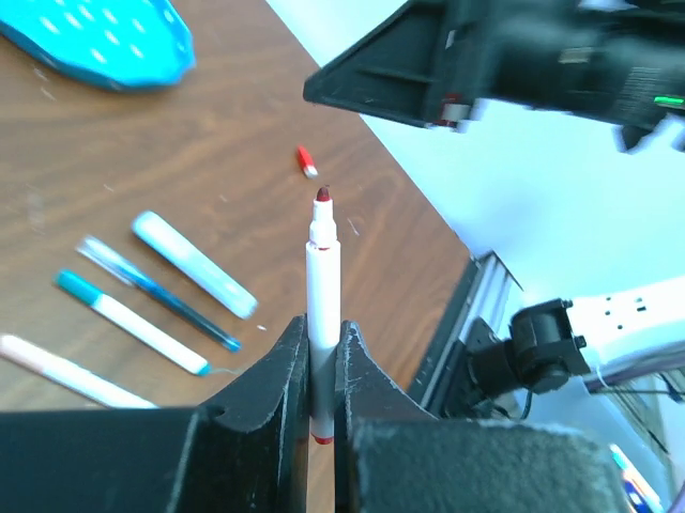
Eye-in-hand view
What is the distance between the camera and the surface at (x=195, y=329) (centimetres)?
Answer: about 33.6 cm
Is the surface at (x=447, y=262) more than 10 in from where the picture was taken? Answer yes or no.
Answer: yes
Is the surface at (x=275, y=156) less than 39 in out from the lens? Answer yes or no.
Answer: yes
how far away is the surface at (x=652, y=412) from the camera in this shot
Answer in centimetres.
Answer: about 92.5 cm
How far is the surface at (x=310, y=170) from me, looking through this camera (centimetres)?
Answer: about 52.5 cm
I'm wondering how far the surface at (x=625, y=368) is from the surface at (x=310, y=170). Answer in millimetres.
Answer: about 631 mm
